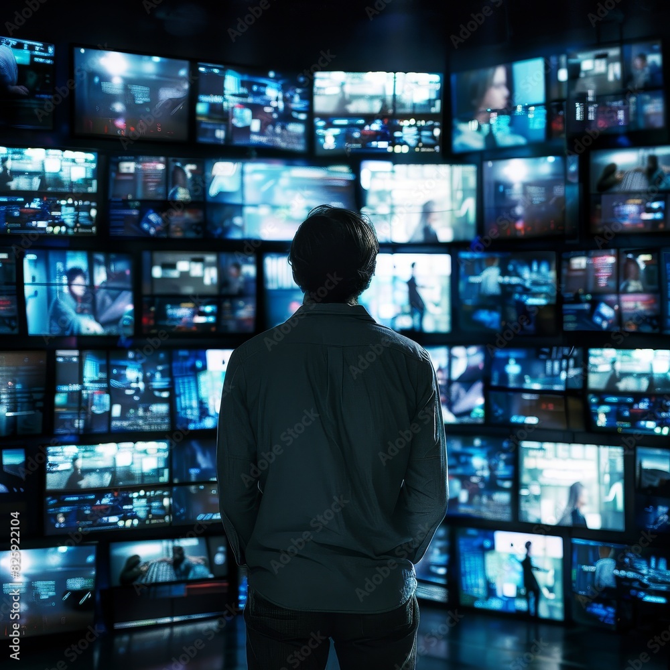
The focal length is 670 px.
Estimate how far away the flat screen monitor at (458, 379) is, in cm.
324.0
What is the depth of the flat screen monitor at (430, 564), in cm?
331.6
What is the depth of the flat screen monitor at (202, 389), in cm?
314.1
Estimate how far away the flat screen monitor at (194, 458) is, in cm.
315.8
